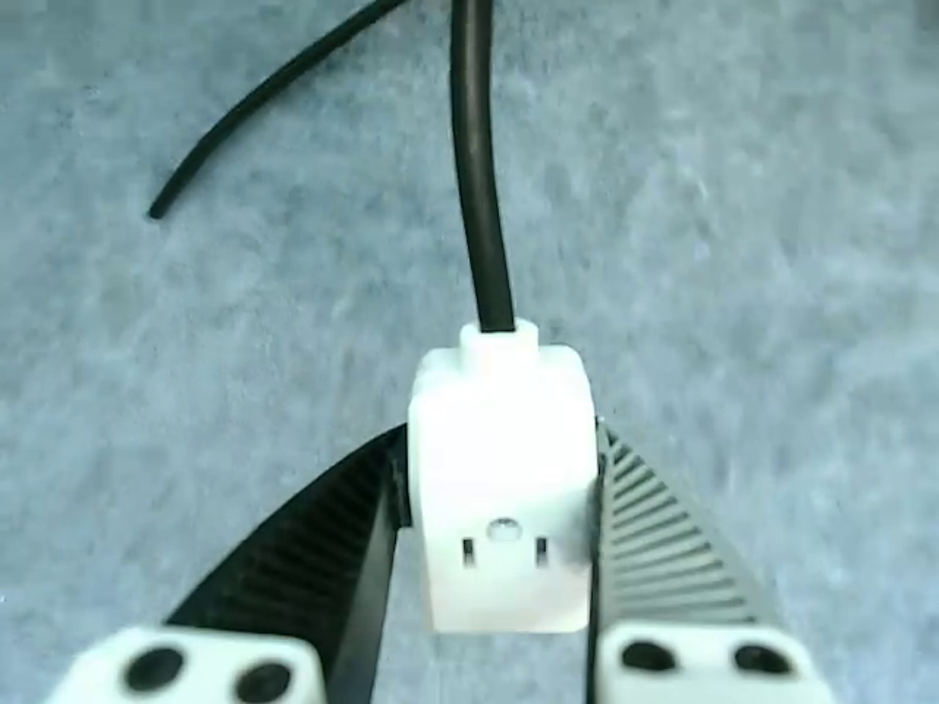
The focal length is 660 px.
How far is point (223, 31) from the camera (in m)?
0.141
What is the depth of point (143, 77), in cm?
14.6
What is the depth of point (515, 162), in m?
0.153
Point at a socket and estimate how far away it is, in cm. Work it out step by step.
Pixel: (499, 492)
Edges: (410, 475), (596, 475)
Apparent span = 596 − 410 = 186 px
Real span ≈ 3.1 cm
Distance from the camera = focal length × real span ÷ apparent span = 660 × 3.1 ÷ 186 = 11.0 cm
